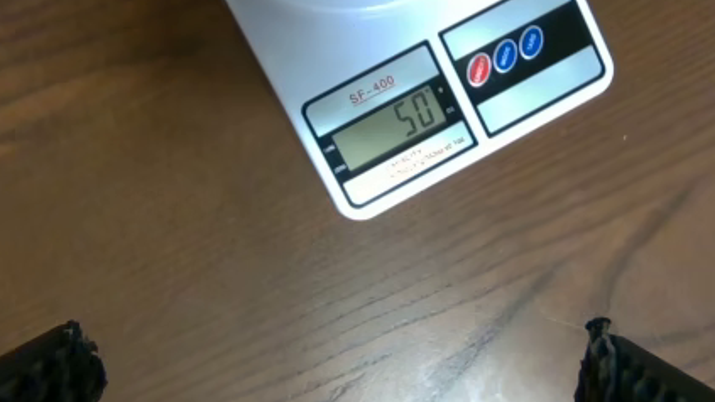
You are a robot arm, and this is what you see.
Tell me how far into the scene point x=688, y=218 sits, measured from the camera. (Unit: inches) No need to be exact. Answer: Looks like 11 inches.
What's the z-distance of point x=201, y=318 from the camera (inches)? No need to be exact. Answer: Around 11 inches.
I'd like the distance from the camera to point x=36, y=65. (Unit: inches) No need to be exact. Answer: Depth: 10 inches.
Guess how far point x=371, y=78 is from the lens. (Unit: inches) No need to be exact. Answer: Close to 10 inches.
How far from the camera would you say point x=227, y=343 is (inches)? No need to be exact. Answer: That's 11 inches.
